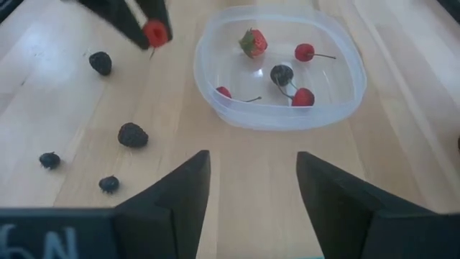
1. Should the gripper head right in the camera's view if it wants to get sideways closer to the dark blackberry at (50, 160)?
No
2. Does a rightward nudge carry the dark blackberry toward the centre or away from the centre of the image?
Toward the centre
3. If a loop walks image rows from top to bottom, which of the red berry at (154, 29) or the dark blackberry does it hit last?
The dark blackberry
4. If a gradient fades the image to black at its top edge, which of the dark blackberry or the red berry would be dimmed more?
The red berry
5. From the camera's own point of view, is the red berry toward its left or right?
Left
6. Viewing the camera frame correctly, on which side of the gripper is the red berry, left or right?
Left
